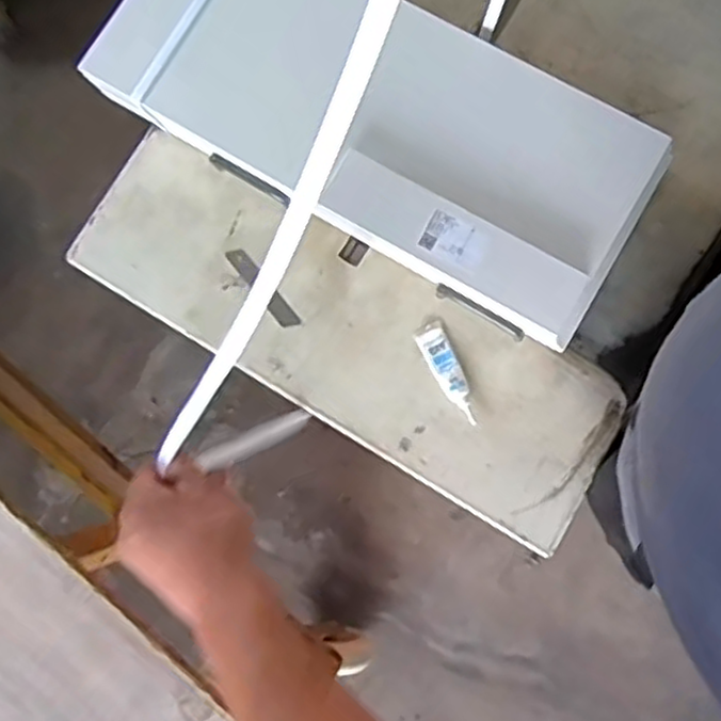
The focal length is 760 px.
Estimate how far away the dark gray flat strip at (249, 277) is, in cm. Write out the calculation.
Opposite edges: (231, 250), (293, 327)
Real size ≈ 9.8 cm
Size in pixels = √((293 - 231)² + (327 - 250)²) = 99 px
Depth = focal length · real size / size in pixels = 760 · 9.8 / 99 = 75.2 cm
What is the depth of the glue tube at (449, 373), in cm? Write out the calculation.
Opposite edges: (425, 323), (473, 426)
Real size ≈ 10.7 cm
Size in pixels = √((473 - 425)² + (426 - 323)²) = 114 px
Depth = focal length · real size / size in pixels = 760 · 10.7 / 114 = 71.3 cm
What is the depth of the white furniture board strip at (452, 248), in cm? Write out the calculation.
Opposite edges: (329, 179), (572, 315)
Real size ≈ 24.0 cm
Size in pixels = √((572 - 329)² + (315 - 179)²) = 278 px
Depth = focal length · real size / size in pixels = 760 · 24.0 / 278 = 65.6 cm
